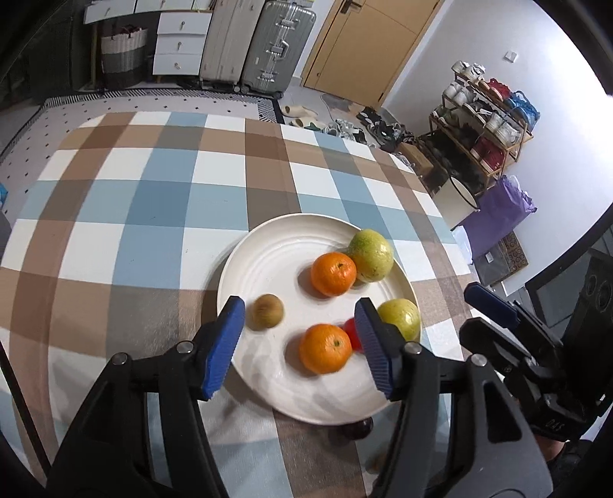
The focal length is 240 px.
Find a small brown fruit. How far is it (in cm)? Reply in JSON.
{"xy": [267, 311], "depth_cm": 16.7}
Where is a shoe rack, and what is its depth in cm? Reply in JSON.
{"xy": [478, 126], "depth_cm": 108.4}
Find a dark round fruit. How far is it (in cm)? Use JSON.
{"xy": [358, 426], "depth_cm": 13.9}
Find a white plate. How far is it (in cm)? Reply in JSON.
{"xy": [264, 245], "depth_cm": 21.4}
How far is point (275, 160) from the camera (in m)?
0.321
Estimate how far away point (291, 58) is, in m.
1.226
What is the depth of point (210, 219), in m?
0.227
